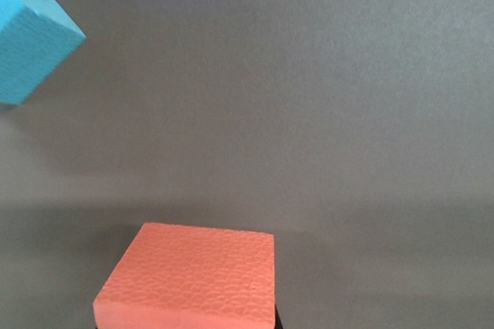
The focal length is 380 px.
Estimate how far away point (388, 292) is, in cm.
21.8
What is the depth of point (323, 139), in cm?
20.9
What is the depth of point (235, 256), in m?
0.15
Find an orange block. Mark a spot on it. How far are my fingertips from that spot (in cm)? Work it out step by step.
Where the fingertips would meet: at (193, 319), depth ≈ 16.4 cm
Orange block: at (184, 307), depth ≈ 12.2 cm
Ahead = object depth - fingertip depth = 12.2 - 16.4 = -4.2 cm
Right of the fingertips ≈ 0.0 cm
Down from the fingertips ≈ -1.9 cm
Straight-line distance = √(ahead² + right² + down²) = √((-4.2)² + 0.0² + (-1.9)²) = 4.6 cm
